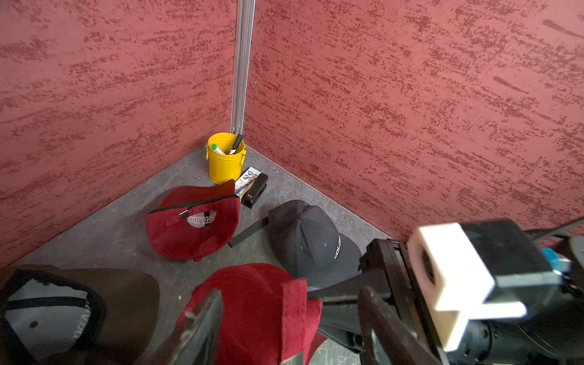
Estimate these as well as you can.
Input: Give the depth of the spot at x=418, y=267 relative to the camera. (Unit: cm) Tell me briefly.
Output: Depth: 11.6 centimetres.
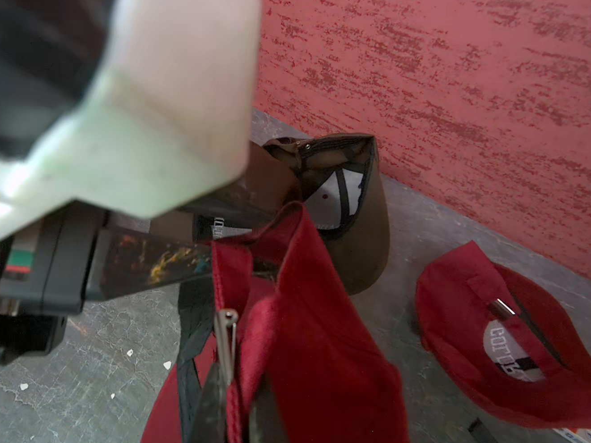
Input: Give the depth of the spot at x=348, y=43 relative to the camera. (Unit: cm) Tell me briefly.
Output: Depth: 51.2 centimetres.
